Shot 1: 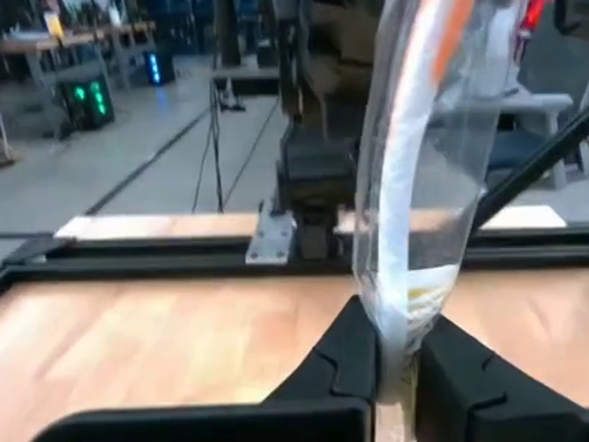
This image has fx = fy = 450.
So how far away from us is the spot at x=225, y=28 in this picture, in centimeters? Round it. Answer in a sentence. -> It's roughly 109 cm from the lens.
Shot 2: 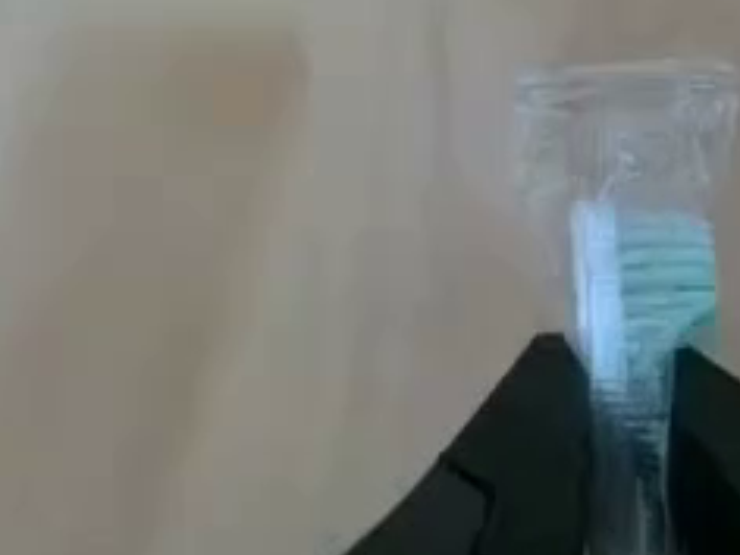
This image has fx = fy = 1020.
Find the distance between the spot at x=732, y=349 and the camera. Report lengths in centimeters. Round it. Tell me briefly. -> Roughly 13 cm.
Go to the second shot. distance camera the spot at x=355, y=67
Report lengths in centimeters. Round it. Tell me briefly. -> Roughly 17 cm.
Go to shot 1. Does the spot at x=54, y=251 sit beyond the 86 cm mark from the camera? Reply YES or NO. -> NO.
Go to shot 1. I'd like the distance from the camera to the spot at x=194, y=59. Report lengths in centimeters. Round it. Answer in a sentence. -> It's roughly 609 cm from the lens.
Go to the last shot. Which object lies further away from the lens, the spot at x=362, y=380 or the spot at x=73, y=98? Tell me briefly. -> The spot at x=73, y=98, by depth.
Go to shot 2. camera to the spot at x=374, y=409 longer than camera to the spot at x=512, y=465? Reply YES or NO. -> YES.
